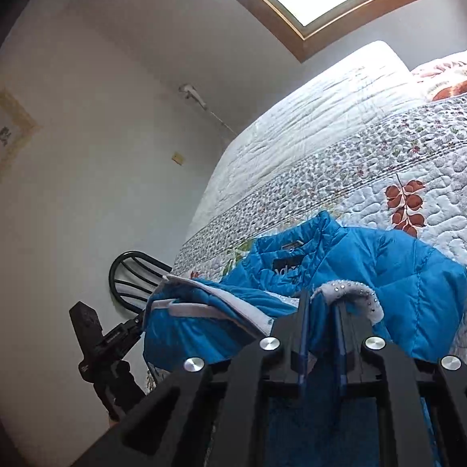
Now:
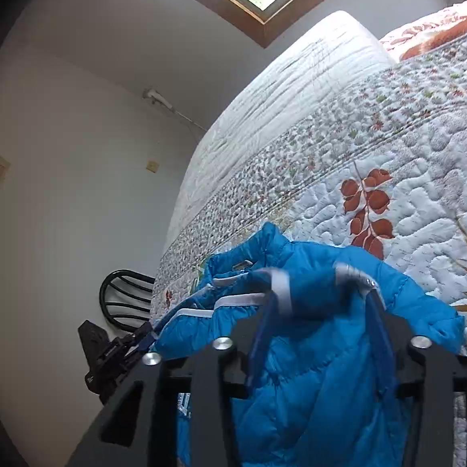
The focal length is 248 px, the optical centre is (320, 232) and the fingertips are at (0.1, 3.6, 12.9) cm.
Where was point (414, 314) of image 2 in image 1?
[439, 268]
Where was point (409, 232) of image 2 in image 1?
[436, 223]
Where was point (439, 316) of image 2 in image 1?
[455, 270]
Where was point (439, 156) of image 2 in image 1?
[459, 175]
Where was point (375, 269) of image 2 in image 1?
[412, 243]
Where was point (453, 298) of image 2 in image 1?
[465, 264]
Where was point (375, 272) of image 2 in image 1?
[412, 245]
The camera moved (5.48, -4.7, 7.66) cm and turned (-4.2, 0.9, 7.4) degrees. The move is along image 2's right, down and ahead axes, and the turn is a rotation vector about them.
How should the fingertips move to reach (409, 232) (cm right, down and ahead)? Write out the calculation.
Match in image 1: (436, 223)
Lens distortion: too large to triangulate
Estimated depth ≈ 18.7 cm
Right of the camera ≈ 7.0 cm
Down from the camera ≈ 0.0 cm
Offset = (right, down, depth) - fingertips = (7.0, 0.0, 18.7) - (0.1, 3.6, 12.9) = (6.9, -3.6, 5.8) cm
Would the fingertips close on that exact spot? no
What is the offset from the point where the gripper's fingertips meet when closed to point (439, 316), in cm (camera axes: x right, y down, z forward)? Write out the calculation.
Match in image 1: (455, 270)
Lens distortion: too large to triangulate
Estimated depth ≈ 12.4 cm
Right of the camera ≈ 6.7 cm
Down from the camera ≈ 4.8 cm
Offset = (right, down, depth) - fingertips = (6.7, 4.8, 12.4) - (0.1, 3.6, 12.9) = (6.6, 1.2, -0.5) cm
Would the fingertips close on that exact spot? no
